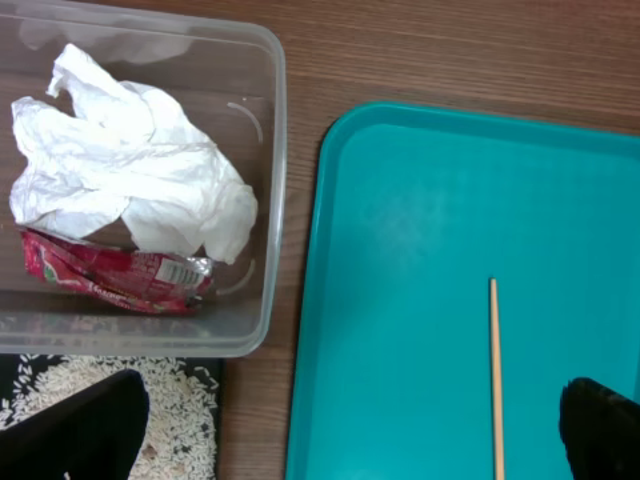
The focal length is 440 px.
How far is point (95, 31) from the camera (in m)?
0.241
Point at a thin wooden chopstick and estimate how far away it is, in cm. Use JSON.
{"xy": [495, 307], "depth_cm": 35.3}
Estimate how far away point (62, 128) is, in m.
0.298
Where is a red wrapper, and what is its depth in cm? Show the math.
Location: (146, 282)
Edge pixels: (26, 260), (205, 290)
Span in the image = sqrt((205 - 26)^2 + (290 - 260)^2) = 181 px
Real span: about 12.3 cm
Depth = focal length * real span / span in the image = 440 * 12.3 / 181 = 29.9 cm
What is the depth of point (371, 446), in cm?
34.6
